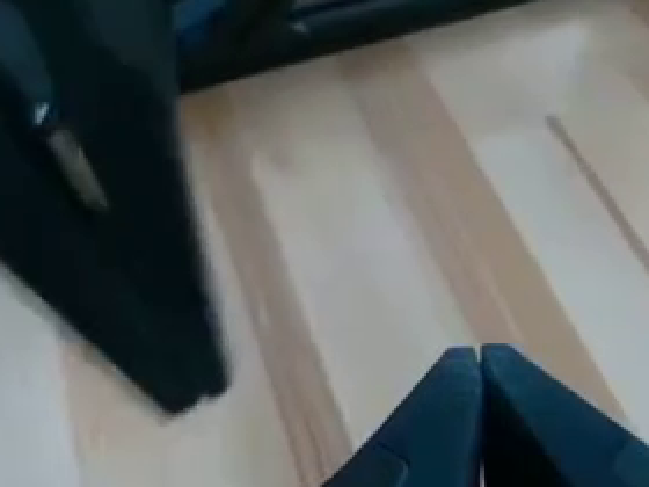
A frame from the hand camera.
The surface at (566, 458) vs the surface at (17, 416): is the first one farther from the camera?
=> No
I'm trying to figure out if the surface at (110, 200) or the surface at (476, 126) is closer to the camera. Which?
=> I'd say the surface at (110, 200).
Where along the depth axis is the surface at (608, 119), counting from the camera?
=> It's about 32.4 centimeters away.
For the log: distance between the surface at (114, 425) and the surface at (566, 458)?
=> approx 22.2 centimeters
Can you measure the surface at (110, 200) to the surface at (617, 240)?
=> Just about 24.5 centimeters.
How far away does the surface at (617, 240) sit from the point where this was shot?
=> The camera is 28.8 centimeters from the surface at (617, 240).
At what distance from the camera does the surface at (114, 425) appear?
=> Close to 26.5 centimeters.
